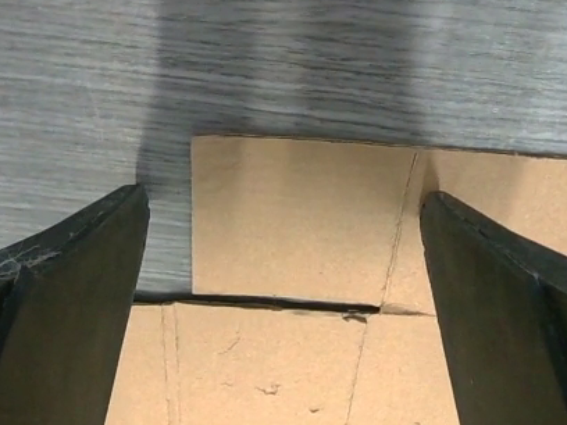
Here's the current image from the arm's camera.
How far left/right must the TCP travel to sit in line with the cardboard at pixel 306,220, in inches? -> 0.3 right
